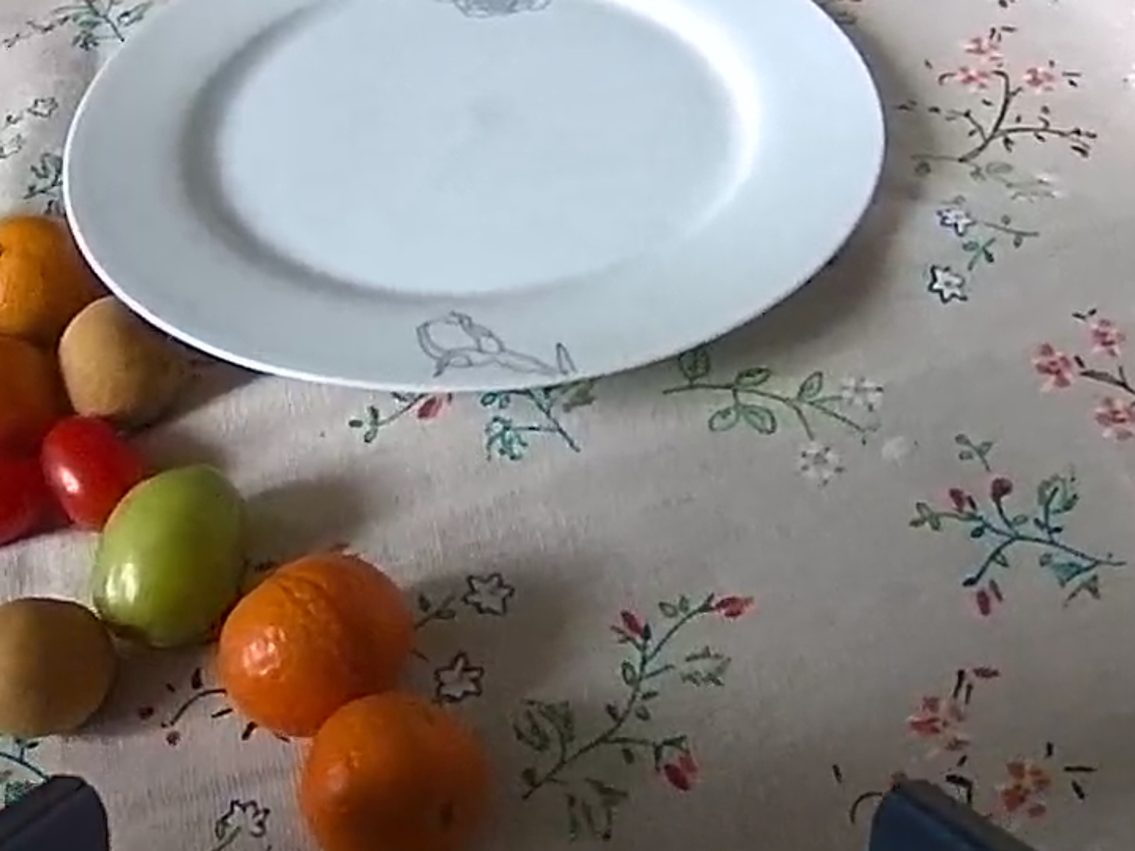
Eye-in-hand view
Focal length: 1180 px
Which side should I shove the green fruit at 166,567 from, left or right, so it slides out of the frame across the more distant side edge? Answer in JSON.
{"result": "left"}
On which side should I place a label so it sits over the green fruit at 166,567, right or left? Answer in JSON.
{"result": "left"}
